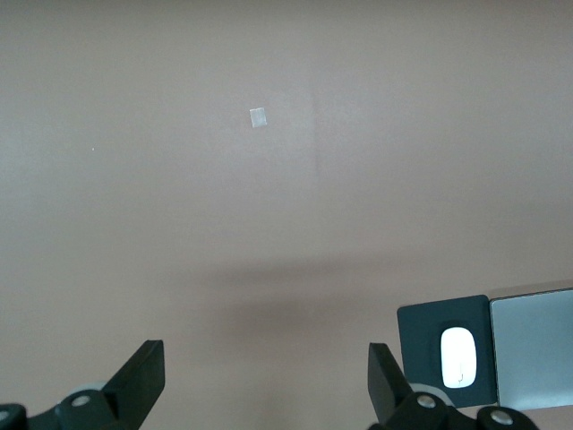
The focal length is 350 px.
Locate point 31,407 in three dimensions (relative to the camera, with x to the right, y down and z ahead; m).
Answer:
(-0.476, 0.348, 0.638)

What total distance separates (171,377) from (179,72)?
0.54m

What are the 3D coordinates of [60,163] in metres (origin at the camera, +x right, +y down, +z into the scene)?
(-0.394, -0.096, 0.593)

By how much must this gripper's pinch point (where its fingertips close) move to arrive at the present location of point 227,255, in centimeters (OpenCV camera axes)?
(-9.7, 0.2, 44.2)

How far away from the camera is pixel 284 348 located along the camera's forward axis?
0.62 meters

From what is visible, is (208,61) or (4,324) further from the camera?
(4,324)

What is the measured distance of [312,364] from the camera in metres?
0.62

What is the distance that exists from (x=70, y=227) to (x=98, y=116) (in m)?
0.20

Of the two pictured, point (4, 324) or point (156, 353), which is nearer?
point (156, 353)

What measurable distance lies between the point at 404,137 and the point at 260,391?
0.52m

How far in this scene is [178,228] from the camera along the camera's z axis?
60.2 centimetres

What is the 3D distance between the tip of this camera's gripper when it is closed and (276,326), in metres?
0.47

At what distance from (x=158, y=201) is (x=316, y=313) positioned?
33.8 centimetres

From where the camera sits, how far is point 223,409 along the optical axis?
63.6 cm

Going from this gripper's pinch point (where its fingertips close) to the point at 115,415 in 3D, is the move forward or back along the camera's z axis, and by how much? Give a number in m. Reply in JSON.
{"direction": "back", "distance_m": 0.050}

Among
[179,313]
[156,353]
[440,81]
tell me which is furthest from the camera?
[179,313]

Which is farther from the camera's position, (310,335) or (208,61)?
(310,335)

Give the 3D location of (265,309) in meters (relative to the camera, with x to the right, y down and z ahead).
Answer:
(-0.042, 0.160, 0.615)

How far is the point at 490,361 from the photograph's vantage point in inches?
24.27

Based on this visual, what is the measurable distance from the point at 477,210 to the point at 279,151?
13.93 inches

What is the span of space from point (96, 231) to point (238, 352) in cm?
33.0

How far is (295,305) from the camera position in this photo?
24.17 inches

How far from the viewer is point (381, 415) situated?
125mm

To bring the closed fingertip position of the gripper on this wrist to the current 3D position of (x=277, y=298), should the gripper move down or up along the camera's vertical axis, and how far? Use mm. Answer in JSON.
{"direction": "down", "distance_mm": 79}

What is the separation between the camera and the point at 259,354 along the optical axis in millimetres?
624

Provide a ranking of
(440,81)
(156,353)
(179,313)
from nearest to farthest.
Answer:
(156,353) < (440,81) < (179,313)

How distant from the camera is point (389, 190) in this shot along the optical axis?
0.59m
